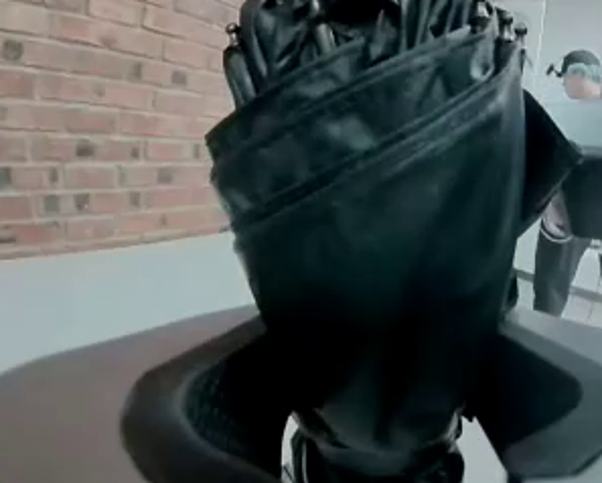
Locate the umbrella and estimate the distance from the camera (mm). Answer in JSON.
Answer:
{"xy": [369, 236], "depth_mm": 69}

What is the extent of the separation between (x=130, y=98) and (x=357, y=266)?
70.3 cm

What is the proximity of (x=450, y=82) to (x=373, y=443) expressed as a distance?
0.395 feet

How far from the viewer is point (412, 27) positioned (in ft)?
0.195

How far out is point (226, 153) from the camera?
0.078m

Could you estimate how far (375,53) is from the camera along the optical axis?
0.202 feet

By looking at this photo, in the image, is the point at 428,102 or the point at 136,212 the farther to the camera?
the point at 136,212

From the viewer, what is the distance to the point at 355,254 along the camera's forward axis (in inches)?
2.84

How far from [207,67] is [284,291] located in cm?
74.8

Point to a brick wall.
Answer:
(37,11)

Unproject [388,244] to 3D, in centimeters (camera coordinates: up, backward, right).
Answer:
(-0.1, -6.9, 2.0)

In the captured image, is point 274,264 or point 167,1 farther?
point 167,1

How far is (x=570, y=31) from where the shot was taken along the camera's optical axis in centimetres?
144.9

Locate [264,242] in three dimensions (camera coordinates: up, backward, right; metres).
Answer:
(0.000, -0.079, -0.009)

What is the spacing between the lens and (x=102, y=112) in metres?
0.564

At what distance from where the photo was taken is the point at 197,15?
584 millimetres

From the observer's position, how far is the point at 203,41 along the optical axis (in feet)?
2.052

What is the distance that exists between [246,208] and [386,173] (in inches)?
1.44
